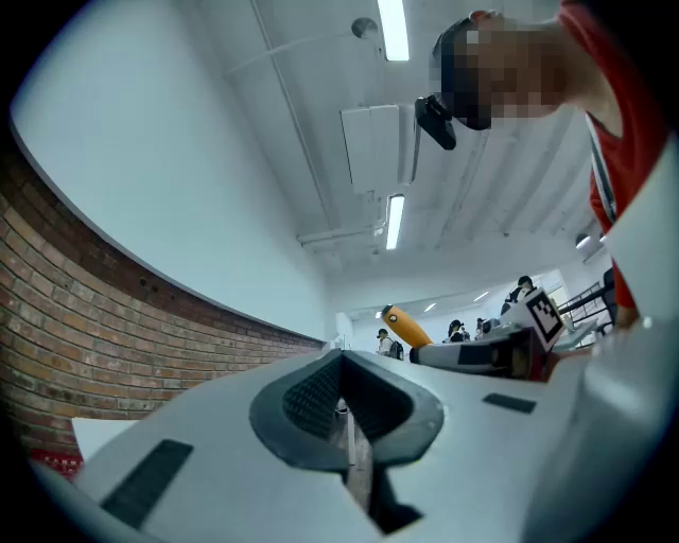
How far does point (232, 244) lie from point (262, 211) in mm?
614

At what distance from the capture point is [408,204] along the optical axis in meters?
2.702

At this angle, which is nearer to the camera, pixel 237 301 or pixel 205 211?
pixel 205 211

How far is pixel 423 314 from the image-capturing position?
4724mm

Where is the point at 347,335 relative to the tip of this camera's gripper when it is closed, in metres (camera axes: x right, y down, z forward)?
(0.230, 2.018, 4.791)

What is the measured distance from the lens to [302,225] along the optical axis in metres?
2.693

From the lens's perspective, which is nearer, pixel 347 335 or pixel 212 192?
pixel 212 192

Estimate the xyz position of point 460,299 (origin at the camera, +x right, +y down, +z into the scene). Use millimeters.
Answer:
(3699, 879, 4191)

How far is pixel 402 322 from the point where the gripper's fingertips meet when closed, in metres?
0.095

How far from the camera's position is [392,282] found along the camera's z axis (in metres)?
3.803

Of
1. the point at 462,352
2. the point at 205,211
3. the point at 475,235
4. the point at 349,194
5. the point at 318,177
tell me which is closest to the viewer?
the point at 462,352

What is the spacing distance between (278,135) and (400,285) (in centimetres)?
369.1

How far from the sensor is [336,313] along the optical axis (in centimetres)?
378.3

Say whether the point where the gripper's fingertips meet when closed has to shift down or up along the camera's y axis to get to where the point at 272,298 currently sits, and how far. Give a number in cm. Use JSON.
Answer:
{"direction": "down", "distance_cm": 22.4}

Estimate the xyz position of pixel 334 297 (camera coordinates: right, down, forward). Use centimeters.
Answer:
(-13.0, 65.8, 391.7)

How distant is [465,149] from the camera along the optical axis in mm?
1698

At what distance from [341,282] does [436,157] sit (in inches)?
127.46

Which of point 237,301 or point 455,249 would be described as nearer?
point 237,301

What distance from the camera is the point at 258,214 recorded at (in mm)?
1431

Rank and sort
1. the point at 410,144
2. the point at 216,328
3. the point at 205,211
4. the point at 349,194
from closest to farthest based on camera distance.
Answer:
the point at 205,211
the point at 216,328
the point at 410,144
the point at 349,194

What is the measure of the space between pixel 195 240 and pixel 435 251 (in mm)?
4595

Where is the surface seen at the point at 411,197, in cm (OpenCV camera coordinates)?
(126.4, -130.5, 257.2)

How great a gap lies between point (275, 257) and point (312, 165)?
4.031 feet

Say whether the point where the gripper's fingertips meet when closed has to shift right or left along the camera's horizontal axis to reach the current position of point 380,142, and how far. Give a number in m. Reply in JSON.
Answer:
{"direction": "right", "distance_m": 0.386}

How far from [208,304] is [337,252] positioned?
269.2 centimetres

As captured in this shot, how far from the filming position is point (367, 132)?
120.3cm

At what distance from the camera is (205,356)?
0.784 m
